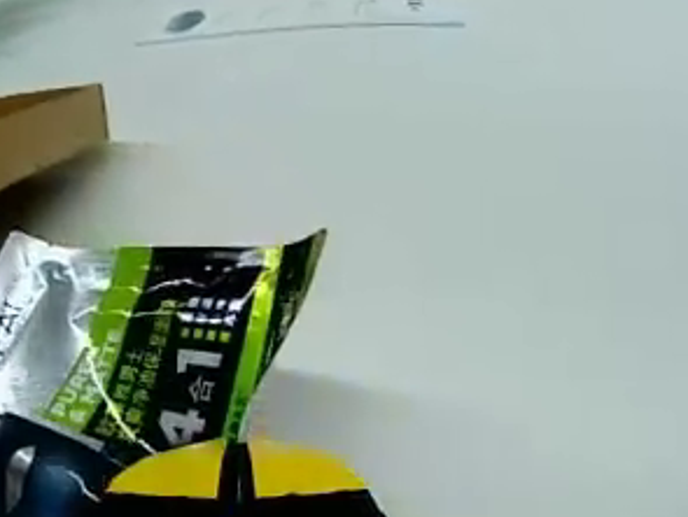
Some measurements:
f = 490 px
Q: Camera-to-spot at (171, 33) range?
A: 396 mm
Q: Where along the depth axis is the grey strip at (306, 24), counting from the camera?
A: 361 mm
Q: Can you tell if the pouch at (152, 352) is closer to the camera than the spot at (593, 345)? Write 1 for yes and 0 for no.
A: 1
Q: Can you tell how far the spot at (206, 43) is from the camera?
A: 372 mm
